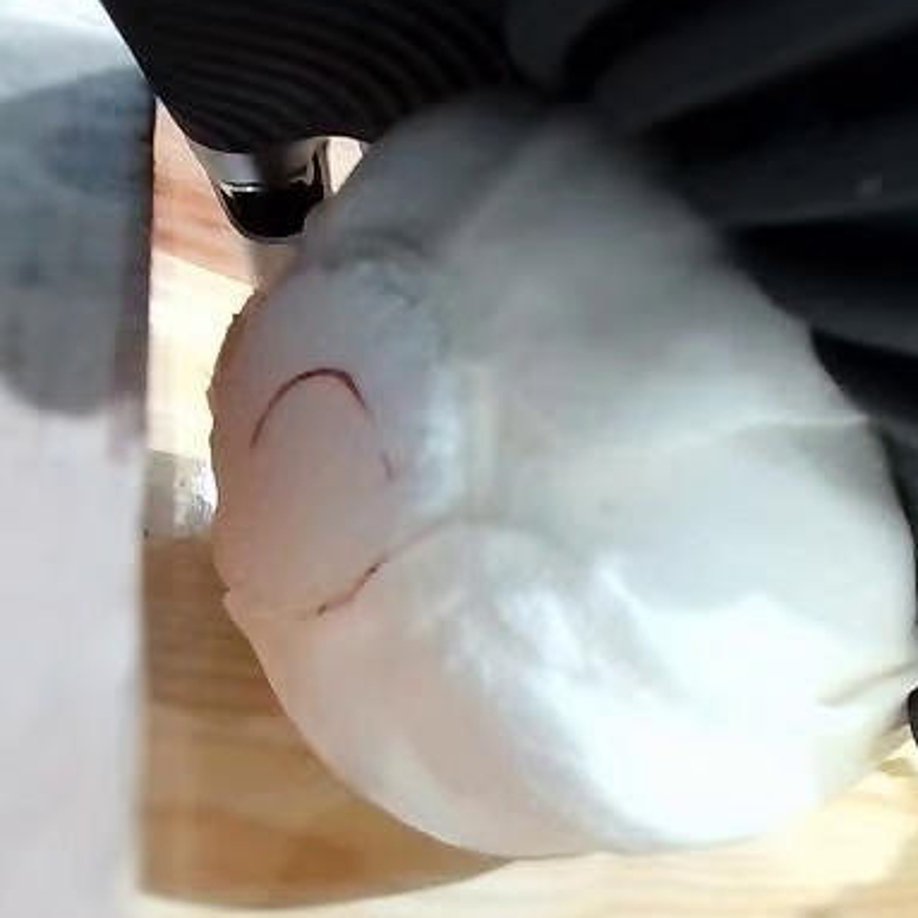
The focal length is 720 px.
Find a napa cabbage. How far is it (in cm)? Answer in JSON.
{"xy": [547, 502], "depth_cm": 6.8}
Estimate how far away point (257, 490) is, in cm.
8.1
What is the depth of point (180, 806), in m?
0.107
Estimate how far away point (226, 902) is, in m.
0.104
